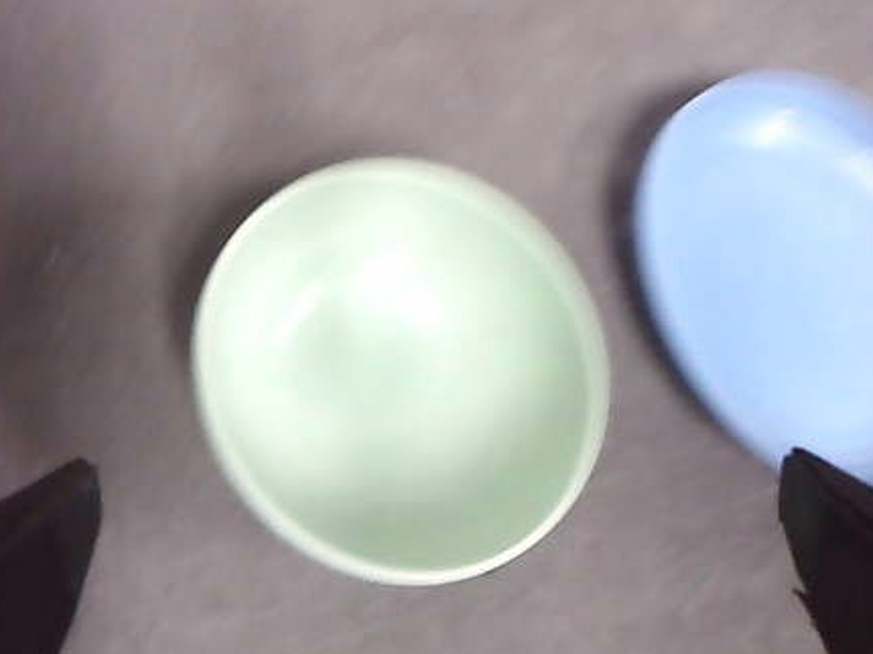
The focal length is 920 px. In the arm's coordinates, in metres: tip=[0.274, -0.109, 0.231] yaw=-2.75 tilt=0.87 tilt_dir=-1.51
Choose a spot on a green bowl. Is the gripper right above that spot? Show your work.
Green bowl: pixel (403, 360)
Spot straight below the gripper: (225, 615)
Error right in the image ≈ 0.055 m
Error up in the image ≈ 0.088 m
Image right, in the arm's axes = (cos(yaw), sin(yaw)) = (cos(-2.75), sin(-2.75)) = (-0.924, -0.382)
Image up, in the arm's axes = (-sin(yaw), cos(yaw)) = (0.382, -0.924)
Move = error right × image right + error up × image up = 0.055 × (-0.924, -0.382) + 0.088 × (0.382, -0.924) = (-0.017, -0.102) m
Goal = tip + move = (0.274, -0.109) + (-0.017, -0.102) = (0.257, -0.211) m
Length of the move = √((-0.017)² + (-0.102)²) = 0.103 m
Lined up (within 0.02 m)? 0.103 ≥ 0.02, so no
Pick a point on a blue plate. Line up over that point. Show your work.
Blue plate: pixel (823, 289)
Spot straight below the gripper: (225, 615)
Error right in the image ≈ 0.262 m
Error up in the image ≈ 0.148 m
Image right, in the arm's axes = (cos(yaw), sin(yaw)) = (cos(-2.75), sin(-2.75)) = (-0.924, -0.382)
Image up, in the arm's axes = (-sin(yaw), cos(yaw)) = (0.382, -0.924)
Move = error right × image right + error up × image up = 0.262 × (-0.924, -0.382) + 0.148 × (0.382, -0.924) = (-0.186, -0.237) m
Goal = tip + move = (0.274, -0.109) + (-0.186, -0.237) = (0.088, -0.346) m
Length of the move = √((-0.186)² + (-0.237)²) = 0.301 m
Lined up before the move (within 0.02 m)? 0.301 ≥ 0.02, so no
